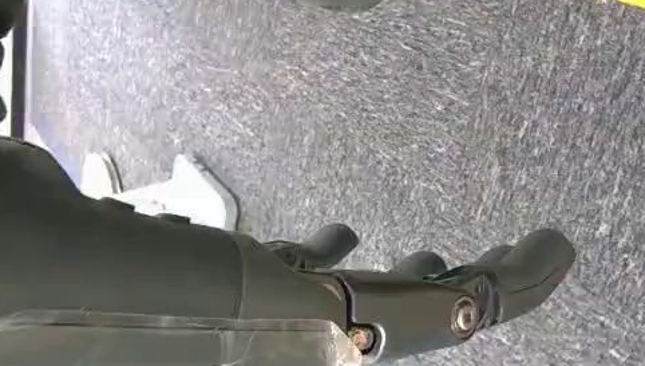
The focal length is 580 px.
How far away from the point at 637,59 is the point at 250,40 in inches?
29.36

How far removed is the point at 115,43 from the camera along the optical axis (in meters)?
1.674

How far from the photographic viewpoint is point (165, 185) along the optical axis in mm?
1437

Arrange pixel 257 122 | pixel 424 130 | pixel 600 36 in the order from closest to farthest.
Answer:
pixel 600 36 < pixel 424 130 < pixel 257 122

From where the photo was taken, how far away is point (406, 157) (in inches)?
32.06

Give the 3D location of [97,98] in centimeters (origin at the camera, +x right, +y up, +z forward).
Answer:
(-66.0, 25.5, 183.7)

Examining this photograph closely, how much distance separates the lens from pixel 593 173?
1.922 ft

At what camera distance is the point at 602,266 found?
0.590m

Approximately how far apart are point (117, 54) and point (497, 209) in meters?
1.300

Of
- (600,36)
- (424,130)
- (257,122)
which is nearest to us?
(600,36)

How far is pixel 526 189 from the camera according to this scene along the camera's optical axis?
657mm

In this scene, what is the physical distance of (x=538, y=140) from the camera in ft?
2.088

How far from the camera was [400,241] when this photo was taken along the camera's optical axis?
84.1 centimetres

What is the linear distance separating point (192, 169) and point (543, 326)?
876mm

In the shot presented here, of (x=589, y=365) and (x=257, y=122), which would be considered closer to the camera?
(x=589, y=365)

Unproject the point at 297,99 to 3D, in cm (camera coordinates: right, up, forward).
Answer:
(-3.8, 14.4, 101.1)

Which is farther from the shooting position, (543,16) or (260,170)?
(260,170)

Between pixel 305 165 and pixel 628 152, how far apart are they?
0.571m

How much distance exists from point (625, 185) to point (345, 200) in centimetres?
46.3

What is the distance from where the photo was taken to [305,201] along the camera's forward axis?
1.024m

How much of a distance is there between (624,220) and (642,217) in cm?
2.0

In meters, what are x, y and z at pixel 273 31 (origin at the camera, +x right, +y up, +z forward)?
(-0.083, 0.271, 1.050)
